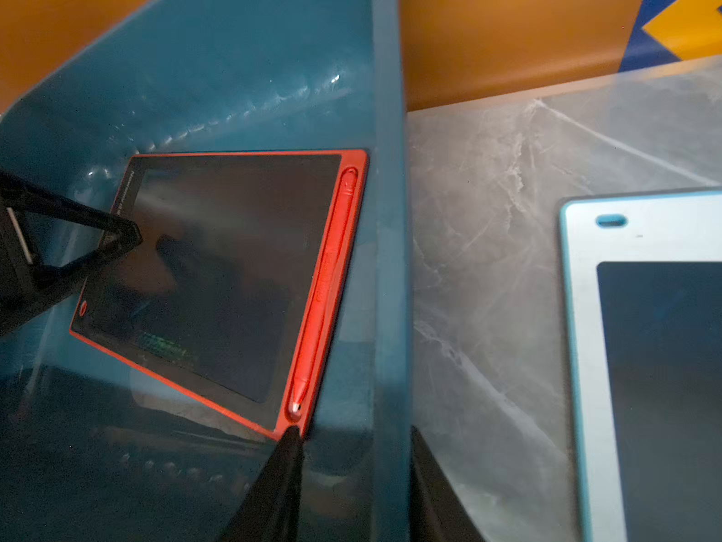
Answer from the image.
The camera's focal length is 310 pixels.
remaining stroke from fingertips to the box @ column 208, row 81 (inches) = 6.3
measured depth of the tablet @ column 217, row 265 (inches) = 7.2
in-hand camera vertical offset from the tool axis to the tablet @ column 217, row 265 (inches; positive means down) = -0.3
left-right and up-down from the gripper's centerline to the box @ column 208, row 81 (inches; count right and down as positive) = -3.7, -3.9
sideways move to the tablet @ column 217, row 265 (inches; count right as positive) = -3.2
